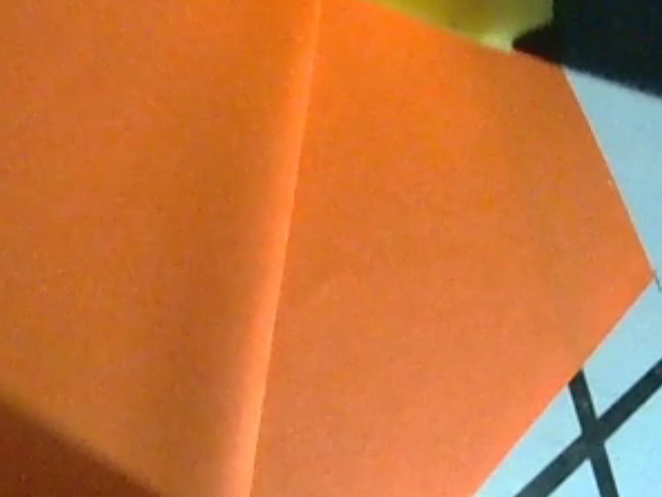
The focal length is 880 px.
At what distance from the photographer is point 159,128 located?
0.275 feet

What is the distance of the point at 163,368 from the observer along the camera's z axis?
0.08 metres

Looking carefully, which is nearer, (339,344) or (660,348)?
(339,344)

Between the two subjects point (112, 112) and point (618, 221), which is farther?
point (618, 221)

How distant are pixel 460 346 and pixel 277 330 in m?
0.03

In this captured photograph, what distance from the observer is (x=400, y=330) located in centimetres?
10.3

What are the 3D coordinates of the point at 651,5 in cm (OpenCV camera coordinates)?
(2.2, -1.7, 6.3)

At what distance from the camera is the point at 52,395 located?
0.249ft

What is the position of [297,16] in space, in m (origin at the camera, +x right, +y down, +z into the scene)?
(-0.004, -0.024, 0.095)

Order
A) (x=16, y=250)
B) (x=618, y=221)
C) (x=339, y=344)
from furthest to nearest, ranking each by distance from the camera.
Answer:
(x=618, y=221) → (x=339, y=344) → (x=16, y=250)

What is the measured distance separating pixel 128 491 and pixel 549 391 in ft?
0.21

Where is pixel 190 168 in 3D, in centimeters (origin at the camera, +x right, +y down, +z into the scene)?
(-1.4, -0.8, 8.6)

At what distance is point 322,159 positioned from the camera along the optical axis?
0.316ft

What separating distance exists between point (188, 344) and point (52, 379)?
1.4 centimetres

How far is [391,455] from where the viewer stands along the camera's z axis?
0.10 meters

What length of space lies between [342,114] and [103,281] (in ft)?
0.11

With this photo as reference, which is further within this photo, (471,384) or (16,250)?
(471,384)

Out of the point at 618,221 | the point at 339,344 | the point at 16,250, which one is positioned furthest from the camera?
the point at 618,221

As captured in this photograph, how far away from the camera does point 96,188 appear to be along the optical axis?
0.262 ft

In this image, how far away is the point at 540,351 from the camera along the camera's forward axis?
0.389 feet

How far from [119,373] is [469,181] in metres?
0.05

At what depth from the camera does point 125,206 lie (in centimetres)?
8.1
